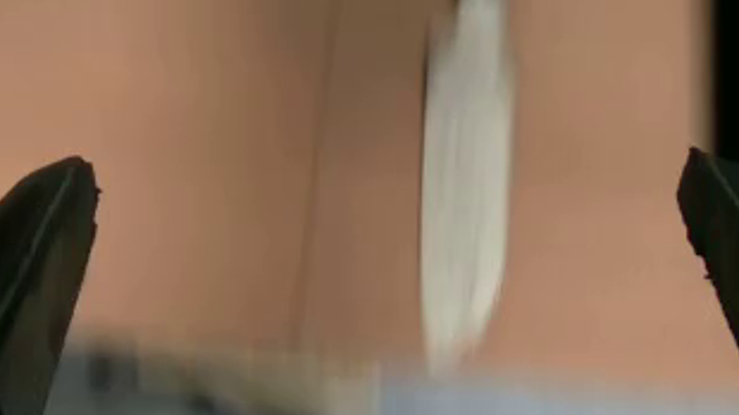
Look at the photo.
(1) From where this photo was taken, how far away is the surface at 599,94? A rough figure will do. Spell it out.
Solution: Four hundred twenty-five millimetres
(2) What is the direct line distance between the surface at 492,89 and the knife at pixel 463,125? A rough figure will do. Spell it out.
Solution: Twenty-six millimetres
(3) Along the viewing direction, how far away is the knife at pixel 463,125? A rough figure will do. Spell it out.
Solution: Four hundred eight millimetres
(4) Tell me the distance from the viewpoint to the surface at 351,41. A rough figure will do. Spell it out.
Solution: Four hundred thirty-eight millimetres
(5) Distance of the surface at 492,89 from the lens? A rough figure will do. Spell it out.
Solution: Four hundred thirteen millimetres
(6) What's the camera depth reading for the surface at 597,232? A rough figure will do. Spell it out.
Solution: Four hundred four millimetres
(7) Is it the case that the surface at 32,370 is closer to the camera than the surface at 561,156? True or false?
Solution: True
